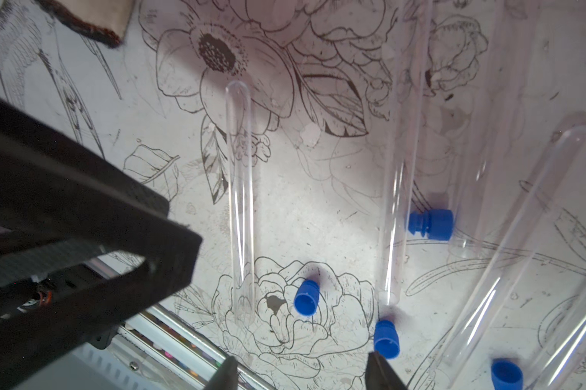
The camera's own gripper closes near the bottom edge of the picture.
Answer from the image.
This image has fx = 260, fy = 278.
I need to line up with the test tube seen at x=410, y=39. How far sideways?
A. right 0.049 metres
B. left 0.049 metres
A
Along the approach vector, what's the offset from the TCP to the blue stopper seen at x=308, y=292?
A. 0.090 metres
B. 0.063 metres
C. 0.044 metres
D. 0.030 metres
B
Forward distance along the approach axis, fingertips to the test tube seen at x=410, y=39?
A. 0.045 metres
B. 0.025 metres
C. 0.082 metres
C
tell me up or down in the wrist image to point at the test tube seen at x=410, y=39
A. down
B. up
B
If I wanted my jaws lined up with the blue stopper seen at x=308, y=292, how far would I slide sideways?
Right 0.002 metres.
